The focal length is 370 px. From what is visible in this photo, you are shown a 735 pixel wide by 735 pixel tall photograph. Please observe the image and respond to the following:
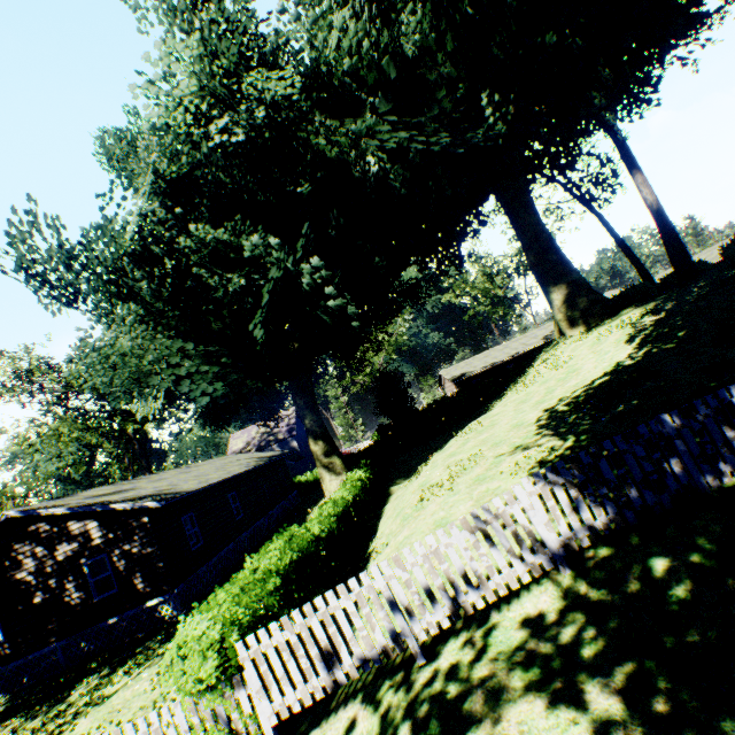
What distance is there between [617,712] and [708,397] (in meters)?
4.48

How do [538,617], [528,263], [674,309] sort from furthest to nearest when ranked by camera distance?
[528,263] > [674,309] > [538,617]

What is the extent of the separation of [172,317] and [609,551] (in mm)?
23281

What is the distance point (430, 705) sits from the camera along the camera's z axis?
4773 mm

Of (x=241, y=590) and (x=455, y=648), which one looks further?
(x=241, y=590)

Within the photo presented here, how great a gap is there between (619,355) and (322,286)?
11.7 m

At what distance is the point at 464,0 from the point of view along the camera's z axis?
48.4ft

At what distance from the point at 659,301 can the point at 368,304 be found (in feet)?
43.9

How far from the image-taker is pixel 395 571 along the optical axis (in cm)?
559

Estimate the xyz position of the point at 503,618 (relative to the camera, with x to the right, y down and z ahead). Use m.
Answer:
(2.04, 3.77, 5.52)

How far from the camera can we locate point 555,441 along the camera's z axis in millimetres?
9867

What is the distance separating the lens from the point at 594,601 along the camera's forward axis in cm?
486

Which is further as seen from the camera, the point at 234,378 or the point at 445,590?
the point at 234,378

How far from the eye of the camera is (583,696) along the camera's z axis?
3.90 meters

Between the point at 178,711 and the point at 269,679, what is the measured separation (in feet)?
4.74

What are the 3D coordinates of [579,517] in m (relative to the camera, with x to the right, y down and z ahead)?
(3.71, 2.62, 6.43)

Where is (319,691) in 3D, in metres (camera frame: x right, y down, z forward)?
(-0.70, 4.77, 5.41)

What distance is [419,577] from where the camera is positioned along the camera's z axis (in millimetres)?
5527

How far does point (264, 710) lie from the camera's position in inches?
213

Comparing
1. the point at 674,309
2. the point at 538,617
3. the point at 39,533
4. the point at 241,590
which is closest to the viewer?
the point at 538,617

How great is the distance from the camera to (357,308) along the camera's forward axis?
65.8 ft

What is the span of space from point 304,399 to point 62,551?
44.6 ft

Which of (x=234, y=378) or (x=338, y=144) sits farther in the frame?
(x=234, y=378)
